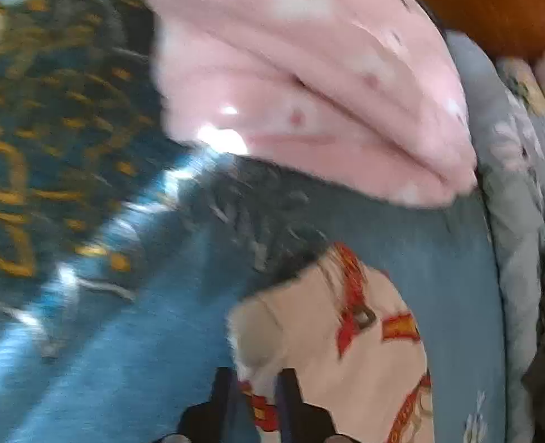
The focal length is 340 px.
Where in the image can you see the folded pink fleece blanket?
(302, 61)

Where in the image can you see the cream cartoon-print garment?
(363, 340)

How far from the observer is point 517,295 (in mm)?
408

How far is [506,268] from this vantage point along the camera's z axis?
41.5 cm

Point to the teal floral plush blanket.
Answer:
[34, 351]

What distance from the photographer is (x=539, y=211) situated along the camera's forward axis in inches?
17.40

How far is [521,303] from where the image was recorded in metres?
0.407

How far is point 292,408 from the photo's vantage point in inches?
3.60

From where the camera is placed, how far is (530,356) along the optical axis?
0.397 m

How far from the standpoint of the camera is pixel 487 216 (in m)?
0.448
